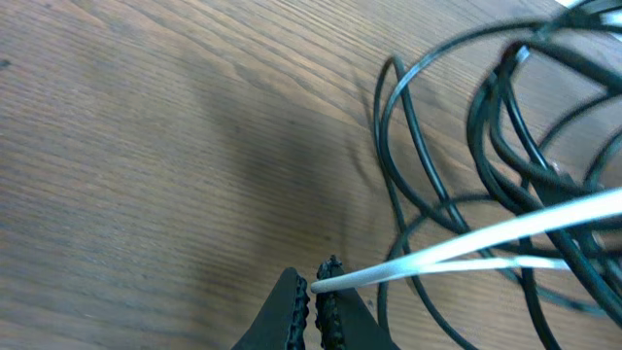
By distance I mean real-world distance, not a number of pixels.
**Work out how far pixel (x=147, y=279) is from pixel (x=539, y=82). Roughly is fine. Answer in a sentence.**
The direct distance between pixel (x=147, y=279) and pixel (x=539, y=82) works out to 0.43 metres.

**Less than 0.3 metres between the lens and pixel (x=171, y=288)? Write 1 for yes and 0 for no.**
1

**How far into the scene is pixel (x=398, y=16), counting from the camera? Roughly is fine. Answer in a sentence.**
The distance from the camera to pixel (x=398, y=16) is 0.31 metres.

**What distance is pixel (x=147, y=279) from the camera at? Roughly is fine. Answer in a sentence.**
Pixel (x=147, y=279) has a depth from the camera of 0.16 metres.

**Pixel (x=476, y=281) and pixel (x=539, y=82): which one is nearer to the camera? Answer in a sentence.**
In the comparison between pixel (x=476, y=281) and pixel (x=539, y=82), the closer to the camera is pixel (x=476, y=281).

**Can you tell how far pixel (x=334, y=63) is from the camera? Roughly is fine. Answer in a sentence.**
In camera coordinates, pixel (x=334, y=63) has a depth of 0.25 metres.

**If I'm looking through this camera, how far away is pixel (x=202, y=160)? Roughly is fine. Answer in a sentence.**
From the lens, pixel (x=202, y=160) is about 0.19 metres away.

